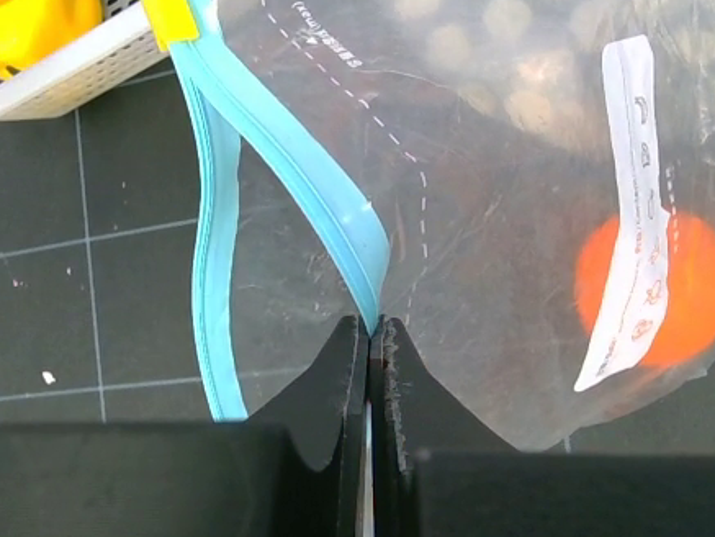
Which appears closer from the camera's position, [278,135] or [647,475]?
[647,475]

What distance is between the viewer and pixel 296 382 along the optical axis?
10.3 cm

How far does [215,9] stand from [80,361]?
0.420 m

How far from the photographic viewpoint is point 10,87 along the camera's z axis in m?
0.361

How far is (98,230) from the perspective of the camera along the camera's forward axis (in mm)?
468

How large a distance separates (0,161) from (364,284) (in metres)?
0.493

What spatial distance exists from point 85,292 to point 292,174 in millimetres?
421

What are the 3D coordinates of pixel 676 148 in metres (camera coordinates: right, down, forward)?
(0.117, -0.044, 0.228)

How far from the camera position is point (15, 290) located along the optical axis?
490 millimetres

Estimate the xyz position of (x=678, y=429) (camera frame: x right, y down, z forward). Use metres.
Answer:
(0.179, 0.090, 0.349)

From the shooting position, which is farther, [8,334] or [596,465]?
[8,334]

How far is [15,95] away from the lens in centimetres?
36.1

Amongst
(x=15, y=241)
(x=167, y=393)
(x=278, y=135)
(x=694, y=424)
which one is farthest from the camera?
(x=15, y=241)

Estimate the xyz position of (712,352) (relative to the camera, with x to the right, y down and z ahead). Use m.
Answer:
(0.195, 0.046, 0.342)

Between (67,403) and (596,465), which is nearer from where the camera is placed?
(596,465)

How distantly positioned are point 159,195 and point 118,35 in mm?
131

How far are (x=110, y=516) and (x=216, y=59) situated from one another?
0.082 m

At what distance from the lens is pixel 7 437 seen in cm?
3.5

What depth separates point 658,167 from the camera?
221mm

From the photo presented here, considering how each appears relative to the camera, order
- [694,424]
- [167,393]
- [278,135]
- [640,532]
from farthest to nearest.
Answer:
[167,393], [694,424], [278,135], [640,532]

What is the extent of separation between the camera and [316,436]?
81mm

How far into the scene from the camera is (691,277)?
232 millimetres

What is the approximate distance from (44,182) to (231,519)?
1.672ft
